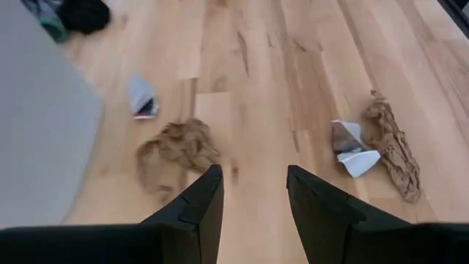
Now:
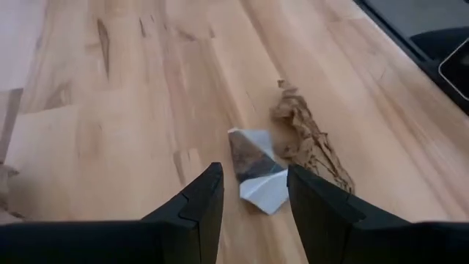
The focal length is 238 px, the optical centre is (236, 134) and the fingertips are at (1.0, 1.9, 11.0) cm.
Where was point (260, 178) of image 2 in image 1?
[351, 153]
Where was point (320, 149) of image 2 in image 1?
[397, 142]
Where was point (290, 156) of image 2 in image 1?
[373, 143]
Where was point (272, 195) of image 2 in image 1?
[357, 165]
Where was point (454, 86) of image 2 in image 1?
out of view
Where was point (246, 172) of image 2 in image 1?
[340, 149]
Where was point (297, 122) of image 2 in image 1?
[383, 122]
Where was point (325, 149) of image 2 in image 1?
[401, 142]
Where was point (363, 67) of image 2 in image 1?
[450, 86]
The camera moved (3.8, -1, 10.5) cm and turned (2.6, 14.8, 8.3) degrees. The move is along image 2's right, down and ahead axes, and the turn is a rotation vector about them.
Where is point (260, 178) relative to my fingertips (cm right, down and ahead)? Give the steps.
Same point in image 1: (351, 153)
Lens distortion: small
Corrected for the turn = (351, 153) rotated by (-2.6, -14.8, -8.3) degrees = (285, 151)
Disparity in y = 151 - 178 = -27 px
Pixels from centre = 151 - 134 = 17 px
Depth = (focal length * move down - pixels from centre * move ahead) / disparity = (238 * (-1) - 17 * 10.5) / (-27) = (-238 - 178.5) / (-27) = -416.5 / (-27) = 15.4 cm
Right of the camera = (x - centre x) * depth / focal length = (260 - 236) * 15.4 / 238 = 1.6 cm
Down from the camera = (y - centre y) * depth / focal length = (178 - 134) * 15.4 / 238 = 2.8 cm
From the fingertips = (right, down, depth) - fingertips = (1.6, 2.8, 15.4) - (1.0, 1.9, 11.0) = (0.6, 0.9, 4.4) cm
Is that point where the fingertips would close? no
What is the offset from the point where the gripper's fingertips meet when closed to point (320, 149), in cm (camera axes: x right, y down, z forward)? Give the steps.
Same point in image 1: (397, 142)
Lens distortion: small, but the point shifts too little to triangulate reliably
Depth ~ 16.3 cm
Right of the camera = (x - centre x) * depth / focal length = (320 - 236) * 16.3 / 238 = 5.8 cm
Down from the camera = (y - centre y) * depth / focal length = (149 - 134) * 16.3 / 238 = 1.0 cm
From the fingertips = (right, down, depth) - fingertips = (5.8, 1.0, 16.3) - (1.0, 1.9, 11.0) = (4.8, -0.9, 5.3) cm
Is that point where the fingertips would close? no
